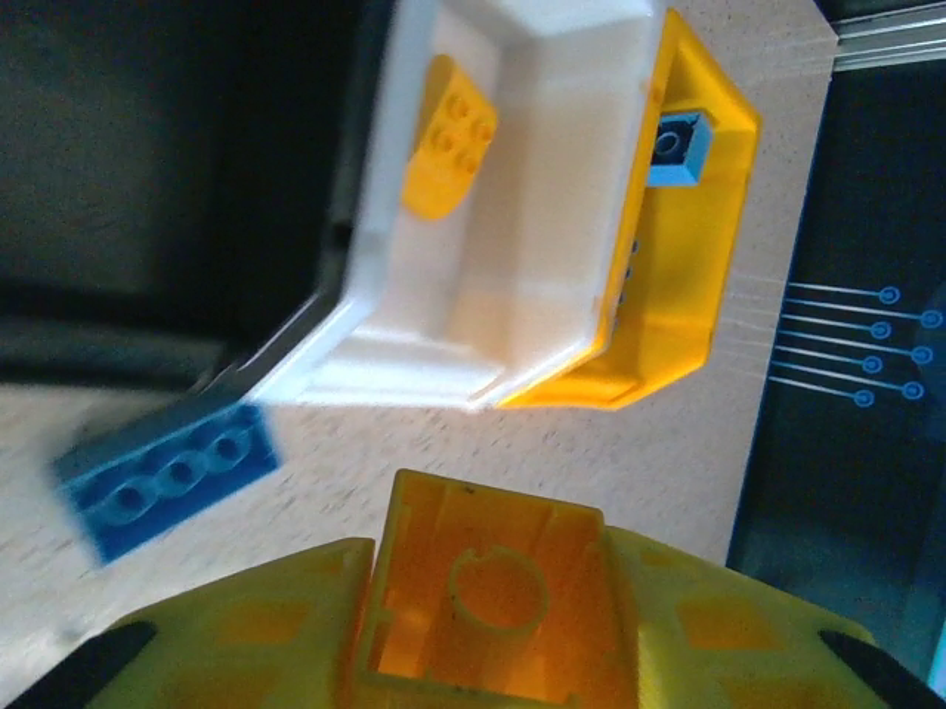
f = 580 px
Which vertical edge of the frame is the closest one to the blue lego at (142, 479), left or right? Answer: left
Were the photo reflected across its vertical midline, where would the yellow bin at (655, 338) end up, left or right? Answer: left
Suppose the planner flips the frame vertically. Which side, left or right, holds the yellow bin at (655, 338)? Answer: right
